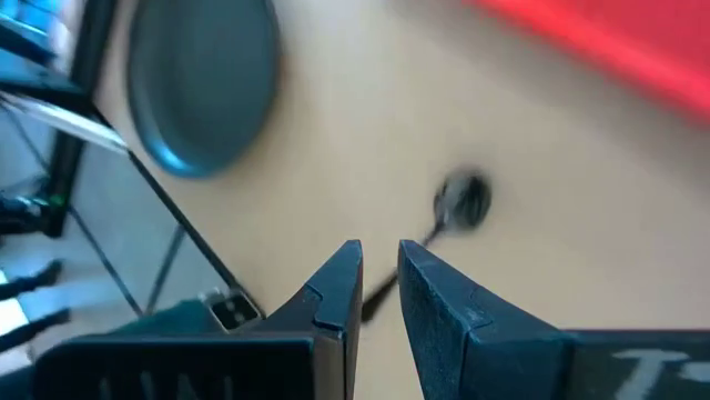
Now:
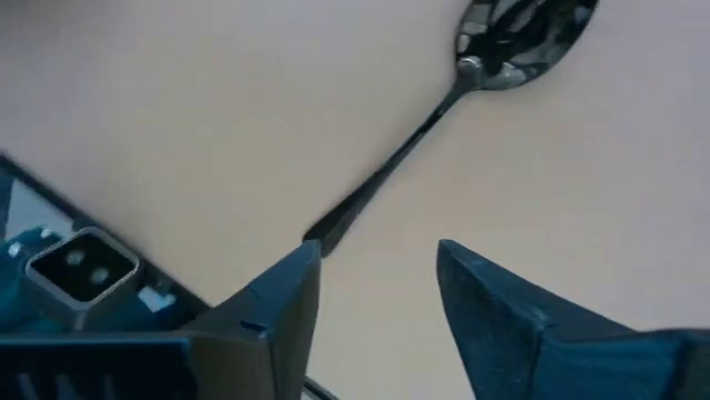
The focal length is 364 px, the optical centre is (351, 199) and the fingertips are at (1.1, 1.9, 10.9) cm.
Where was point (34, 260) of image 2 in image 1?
[213, 305]
